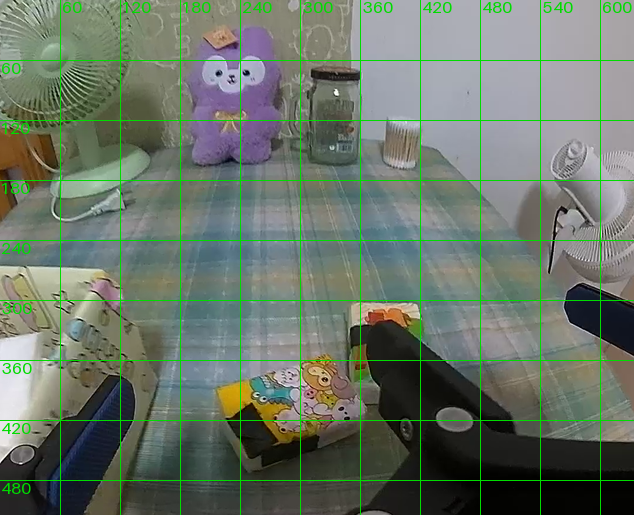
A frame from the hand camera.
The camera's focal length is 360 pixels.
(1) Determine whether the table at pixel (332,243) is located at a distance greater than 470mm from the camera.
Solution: No
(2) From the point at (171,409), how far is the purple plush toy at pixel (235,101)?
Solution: Approximately 414mm.
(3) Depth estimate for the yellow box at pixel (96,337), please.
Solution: Estimated at 140mm.
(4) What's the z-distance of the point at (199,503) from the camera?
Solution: It's 154mm away.
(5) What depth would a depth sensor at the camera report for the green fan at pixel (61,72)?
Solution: Somewhere near 303mm.
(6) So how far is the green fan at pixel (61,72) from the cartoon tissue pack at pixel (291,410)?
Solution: They're about 429mm apart.
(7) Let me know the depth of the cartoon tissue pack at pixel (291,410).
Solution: Roughly 182mm.
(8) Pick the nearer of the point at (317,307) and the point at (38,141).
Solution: The nearer one is the point at (317,307).
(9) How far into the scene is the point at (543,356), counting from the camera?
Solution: Estimated at 249mm.
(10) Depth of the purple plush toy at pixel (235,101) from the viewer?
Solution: Estimated at 467mm.
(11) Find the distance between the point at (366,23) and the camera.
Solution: Close to 504mm.
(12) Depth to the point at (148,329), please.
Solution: 253mm, roughly.
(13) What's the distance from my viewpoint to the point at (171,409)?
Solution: 201mm from the camera.
